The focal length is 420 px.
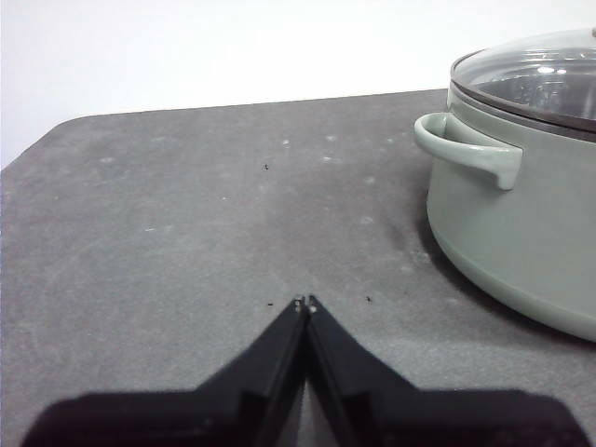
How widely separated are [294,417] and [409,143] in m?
0.497

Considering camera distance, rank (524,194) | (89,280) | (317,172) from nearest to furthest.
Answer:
(524,194) < (89,280) < (317,172)

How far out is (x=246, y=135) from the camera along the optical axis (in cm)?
61.8

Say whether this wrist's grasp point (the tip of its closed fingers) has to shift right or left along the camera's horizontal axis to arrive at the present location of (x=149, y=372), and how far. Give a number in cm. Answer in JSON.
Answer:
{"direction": "left", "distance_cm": 9.5}

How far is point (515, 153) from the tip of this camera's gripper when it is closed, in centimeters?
16.5

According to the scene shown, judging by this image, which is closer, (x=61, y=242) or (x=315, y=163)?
(x=61, y=242)

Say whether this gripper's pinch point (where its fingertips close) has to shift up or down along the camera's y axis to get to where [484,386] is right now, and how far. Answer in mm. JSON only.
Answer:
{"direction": "down", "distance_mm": 65}

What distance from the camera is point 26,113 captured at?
2.429 ft

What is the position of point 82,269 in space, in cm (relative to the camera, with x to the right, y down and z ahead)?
(-18.6, 3.8, 35.6)

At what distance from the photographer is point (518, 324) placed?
27.9cm

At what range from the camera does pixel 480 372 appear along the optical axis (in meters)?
0.249

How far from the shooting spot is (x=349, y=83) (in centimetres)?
76.7

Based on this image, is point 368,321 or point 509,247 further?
point 368,321

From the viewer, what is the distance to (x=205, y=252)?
0.367 metres

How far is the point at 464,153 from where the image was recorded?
23.7cm

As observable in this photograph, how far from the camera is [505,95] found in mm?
340

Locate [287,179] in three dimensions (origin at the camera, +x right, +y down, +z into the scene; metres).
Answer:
(-0.020, -0.052, 0.486)

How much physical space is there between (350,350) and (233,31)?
0.714 m

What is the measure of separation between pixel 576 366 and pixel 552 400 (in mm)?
237

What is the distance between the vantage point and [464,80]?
0.301 m

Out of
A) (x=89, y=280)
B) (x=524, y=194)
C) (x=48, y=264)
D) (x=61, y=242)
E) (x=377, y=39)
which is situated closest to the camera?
(x=524, y=194)

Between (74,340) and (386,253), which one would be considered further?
(386,253)

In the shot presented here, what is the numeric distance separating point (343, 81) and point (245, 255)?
50.8cm

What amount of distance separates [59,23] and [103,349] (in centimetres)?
62.2

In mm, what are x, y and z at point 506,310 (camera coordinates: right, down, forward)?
(137, 59, 290)

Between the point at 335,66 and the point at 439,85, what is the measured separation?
19.8 cm

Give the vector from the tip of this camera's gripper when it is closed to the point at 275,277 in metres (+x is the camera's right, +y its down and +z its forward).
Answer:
(-0.023, 0.016, 0.201)
